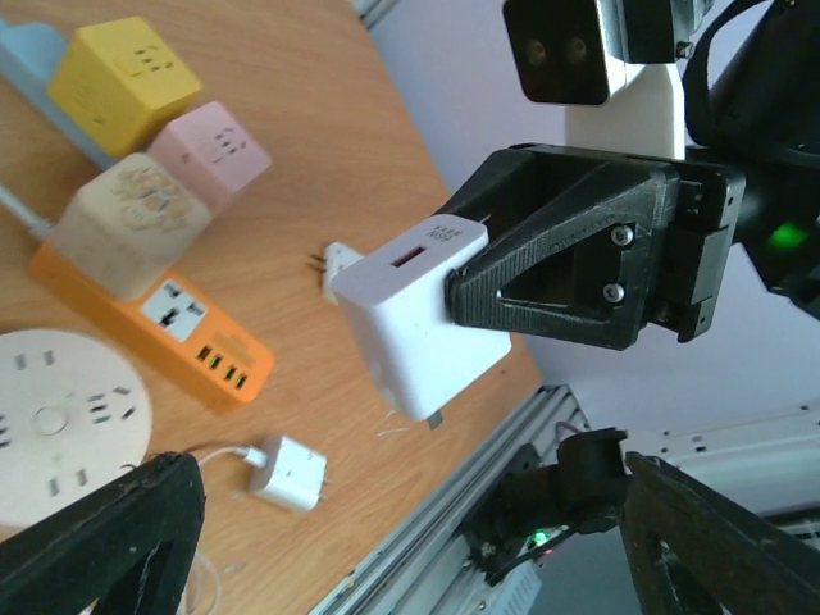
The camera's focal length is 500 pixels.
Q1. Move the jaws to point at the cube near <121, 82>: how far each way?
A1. 18.1 cm left, 6.1 cm up

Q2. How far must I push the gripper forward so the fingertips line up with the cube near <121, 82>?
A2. 26.1 cm

